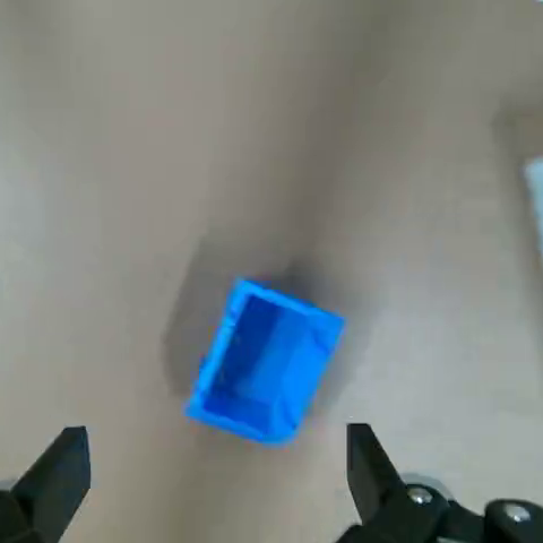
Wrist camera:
Question: Say whether the arm needs to shift left or right to align with the blue storage box at column 265, row 362.
A: left B: right
Answer: B

Question: please estimate depth for the blue storage box at column 265, row 362
A: 118.1 cm B: 78.5 cm C: 52.2 cm D: 34.7 cm
Answer: C

